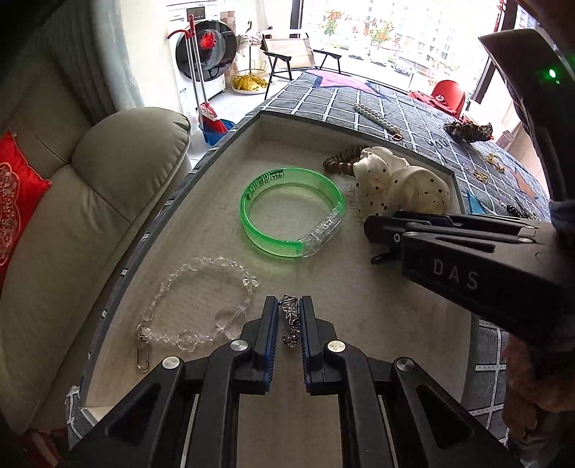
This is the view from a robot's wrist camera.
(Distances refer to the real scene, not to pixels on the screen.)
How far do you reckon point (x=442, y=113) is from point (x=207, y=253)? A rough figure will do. 57 cm
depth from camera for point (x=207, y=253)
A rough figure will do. 15 cm
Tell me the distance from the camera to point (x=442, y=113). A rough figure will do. 36 cm
